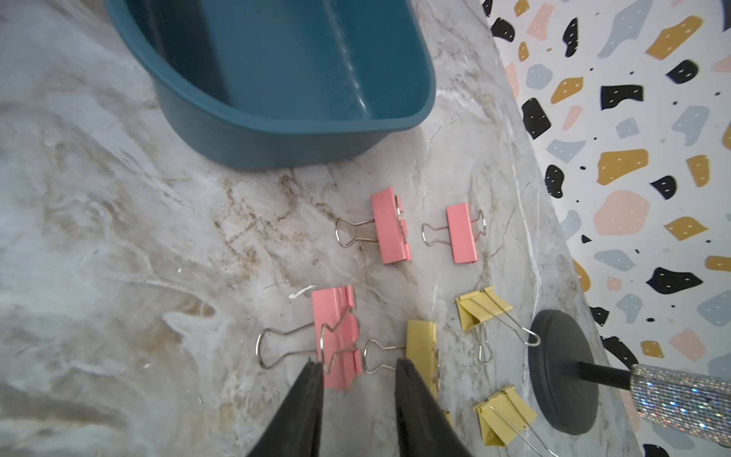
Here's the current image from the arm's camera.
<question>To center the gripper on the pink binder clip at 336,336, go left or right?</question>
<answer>Left.</answer>
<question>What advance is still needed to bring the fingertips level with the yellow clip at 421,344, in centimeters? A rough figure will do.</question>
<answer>6 cm.</answer>
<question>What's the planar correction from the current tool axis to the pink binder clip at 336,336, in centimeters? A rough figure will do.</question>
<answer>Left by 1 cm, down by 3 cm.</answer>
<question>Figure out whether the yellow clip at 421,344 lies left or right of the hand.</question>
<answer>Right.</answer>
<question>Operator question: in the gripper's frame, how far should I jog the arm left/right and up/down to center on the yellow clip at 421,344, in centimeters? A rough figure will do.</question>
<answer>Right by 4 cm, down by 6 cm.</answer>
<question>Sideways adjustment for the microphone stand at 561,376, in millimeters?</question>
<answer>Right by 196 mm.</answer>
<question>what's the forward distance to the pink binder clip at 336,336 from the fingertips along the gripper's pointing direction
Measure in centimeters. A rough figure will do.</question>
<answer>4 cm.</answer>
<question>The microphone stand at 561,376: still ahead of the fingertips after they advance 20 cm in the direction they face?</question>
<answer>No.</answer>
